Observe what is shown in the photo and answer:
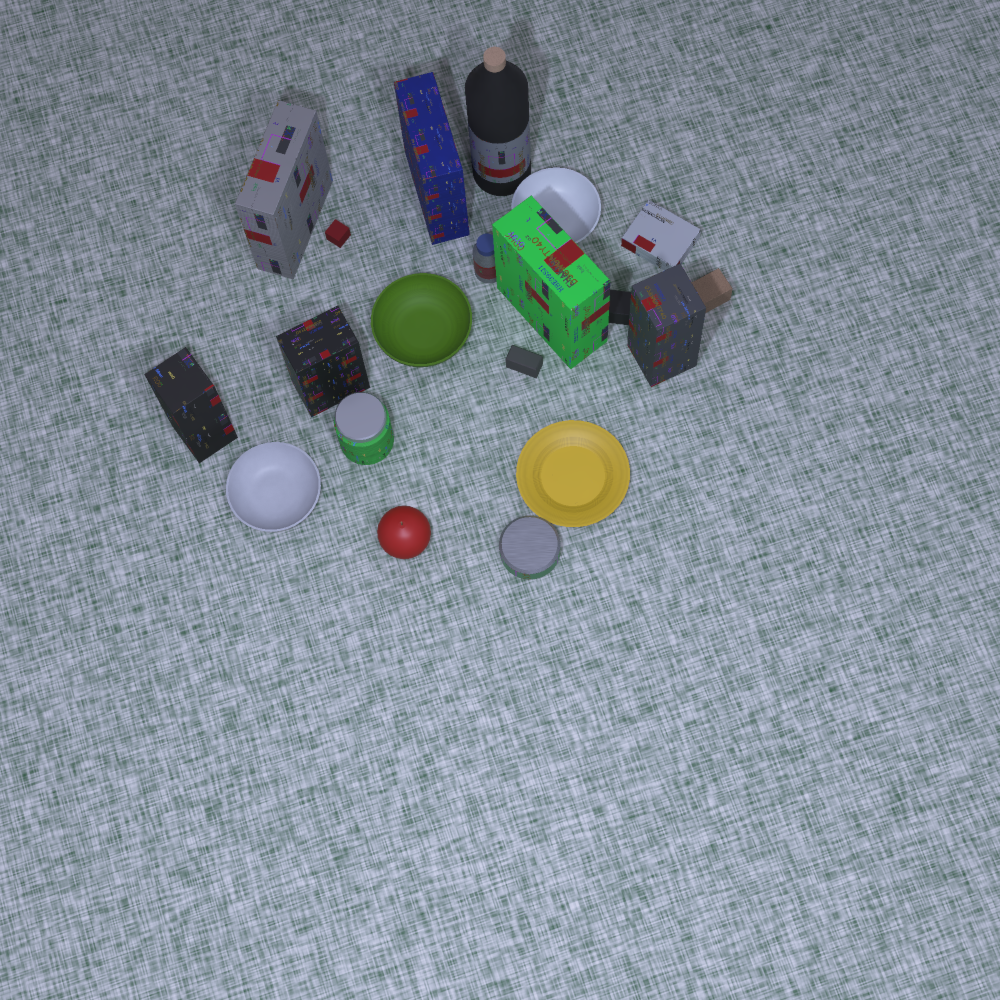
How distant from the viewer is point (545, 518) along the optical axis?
103.95 inches

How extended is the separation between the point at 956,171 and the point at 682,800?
103.2 centimetres

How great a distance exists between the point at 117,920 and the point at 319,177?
1.087 meters

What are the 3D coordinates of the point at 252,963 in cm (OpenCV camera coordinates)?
(-32.3, 60.5, 246.9)

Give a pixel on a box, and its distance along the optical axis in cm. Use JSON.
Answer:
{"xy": [660, 236], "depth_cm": 276.1}

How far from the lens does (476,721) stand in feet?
8.415

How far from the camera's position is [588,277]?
8.372ft

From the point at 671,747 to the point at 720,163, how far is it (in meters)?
0.889

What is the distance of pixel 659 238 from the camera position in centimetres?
276.0

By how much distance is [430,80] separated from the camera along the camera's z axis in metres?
2.665

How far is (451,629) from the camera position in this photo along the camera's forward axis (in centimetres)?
260.8

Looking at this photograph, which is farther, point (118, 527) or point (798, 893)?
point (118, 527)

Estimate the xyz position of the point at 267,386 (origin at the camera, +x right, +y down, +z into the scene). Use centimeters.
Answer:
(-33.6, -16.4, 273.6)

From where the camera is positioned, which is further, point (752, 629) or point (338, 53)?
point (338, 53)

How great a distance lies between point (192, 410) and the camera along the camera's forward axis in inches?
100.28

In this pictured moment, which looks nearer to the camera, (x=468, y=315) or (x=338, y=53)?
(x=468, y=315)

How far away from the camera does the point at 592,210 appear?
279.2 cm

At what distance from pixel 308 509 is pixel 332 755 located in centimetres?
34.7
